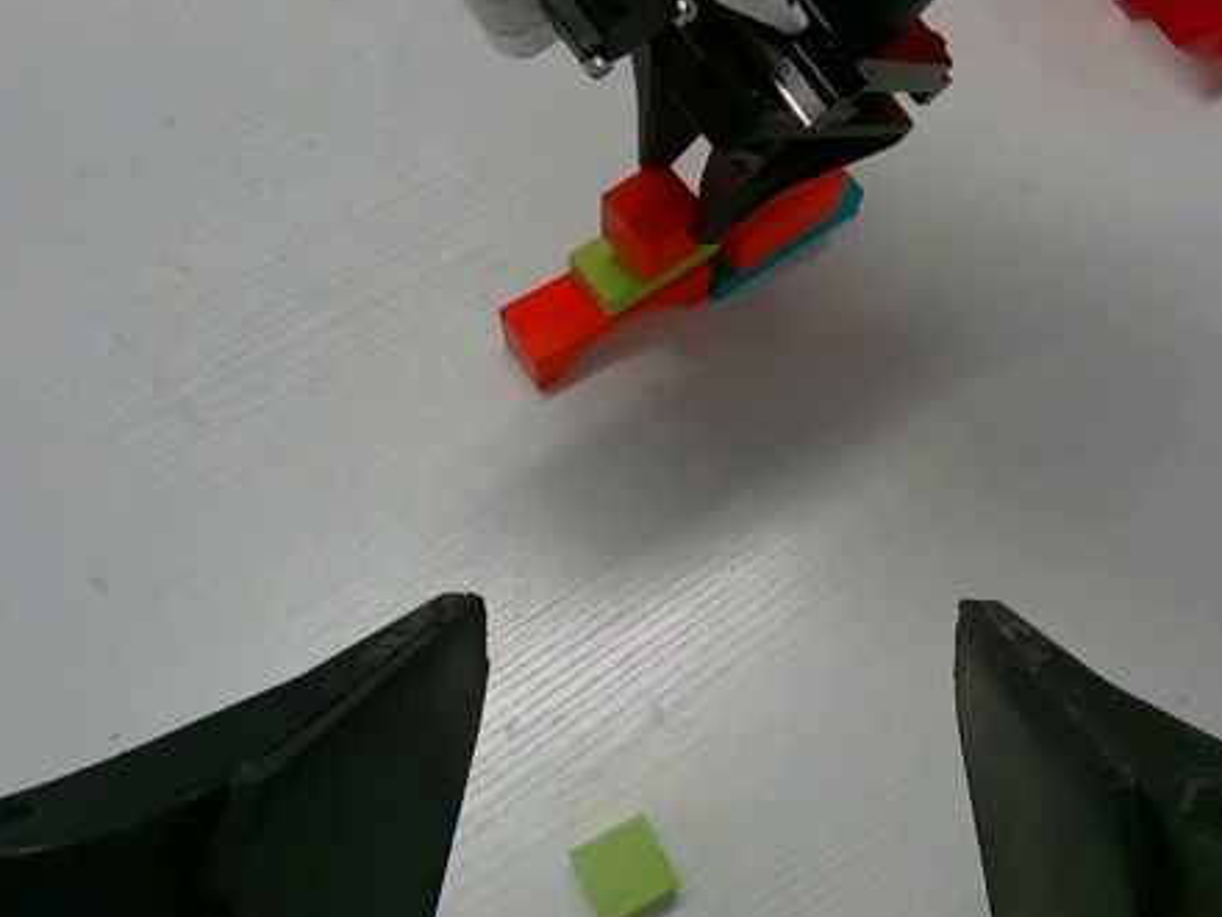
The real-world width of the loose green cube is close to 2.6 cm.
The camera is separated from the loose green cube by 33.6 cm.
